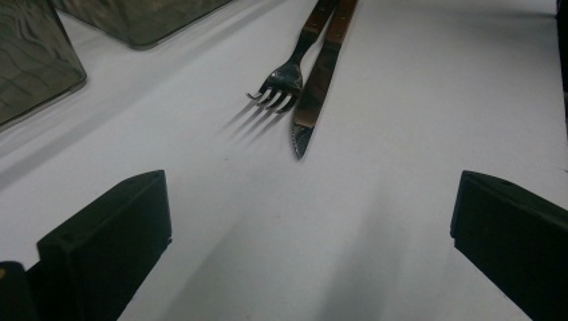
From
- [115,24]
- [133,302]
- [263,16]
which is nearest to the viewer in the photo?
[133,302]

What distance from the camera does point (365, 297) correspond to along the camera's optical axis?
0.380 feet

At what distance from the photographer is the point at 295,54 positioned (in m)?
0.21

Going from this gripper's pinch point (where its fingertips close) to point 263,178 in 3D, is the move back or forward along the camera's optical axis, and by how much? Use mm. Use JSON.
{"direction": "forward", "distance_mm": 31}

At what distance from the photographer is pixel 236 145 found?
155 millimetres

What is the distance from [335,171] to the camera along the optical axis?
15.2cm

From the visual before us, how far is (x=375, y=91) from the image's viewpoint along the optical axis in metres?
0.20

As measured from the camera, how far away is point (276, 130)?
6.48 inches

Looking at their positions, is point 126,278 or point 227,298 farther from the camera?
point 227,298

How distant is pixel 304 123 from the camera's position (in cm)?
16.7

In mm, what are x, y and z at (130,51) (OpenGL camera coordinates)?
(-102, 72, -191)

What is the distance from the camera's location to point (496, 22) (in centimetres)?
29.5

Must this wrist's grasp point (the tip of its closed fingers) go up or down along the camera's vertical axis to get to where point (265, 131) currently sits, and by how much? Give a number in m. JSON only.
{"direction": "up", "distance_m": 0.024}

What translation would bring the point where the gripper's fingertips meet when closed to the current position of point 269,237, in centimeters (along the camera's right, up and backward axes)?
(-1.6, -2.6, -1.3)

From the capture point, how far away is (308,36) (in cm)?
21.6

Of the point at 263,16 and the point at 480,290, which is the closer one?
the point at 480,290

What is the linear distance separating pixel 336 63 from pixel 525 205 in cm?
17.1

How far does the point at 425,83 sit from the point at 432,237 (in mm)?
124

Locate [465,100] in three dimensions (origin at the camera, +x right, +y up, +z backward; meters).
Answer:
(0.128, 0.042, -0.204)

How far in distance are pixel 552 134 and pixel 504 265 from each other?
0.611 ft

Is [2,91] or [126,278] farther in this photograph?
[2,91]

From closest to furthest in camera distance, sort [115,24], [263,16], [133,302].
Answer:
[133,302]
[115,24]
[263,16]

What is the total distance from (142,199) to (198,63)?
142mm

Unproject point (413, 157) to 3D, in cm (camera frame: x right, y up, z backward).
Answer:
(7.4, 0.2, -16.6)

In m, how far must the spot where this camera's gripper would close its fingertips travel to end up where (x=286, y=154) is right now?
0.04

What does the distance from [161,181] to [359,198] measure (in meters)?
0.10

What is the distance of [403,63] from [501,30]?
0.15 metres
